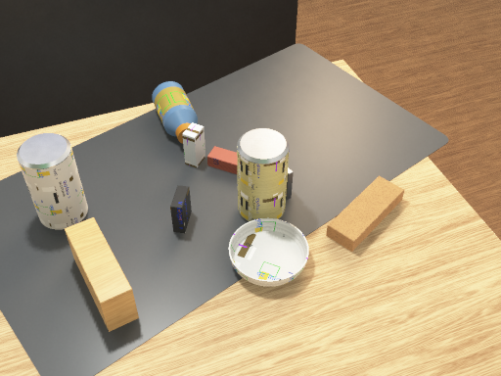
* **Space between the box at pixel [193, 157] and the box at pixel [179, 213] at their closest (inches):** 3
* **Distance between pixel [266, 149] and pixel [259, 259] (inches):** 6
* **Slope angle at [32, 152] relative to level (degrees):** 0
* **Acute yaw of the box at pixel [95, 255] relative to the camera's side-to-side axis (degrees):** 60
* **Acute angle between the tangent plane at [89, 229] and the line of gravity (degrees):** 90
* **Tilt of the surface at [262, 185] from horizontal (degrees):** 90
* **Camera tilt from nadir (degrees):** 44
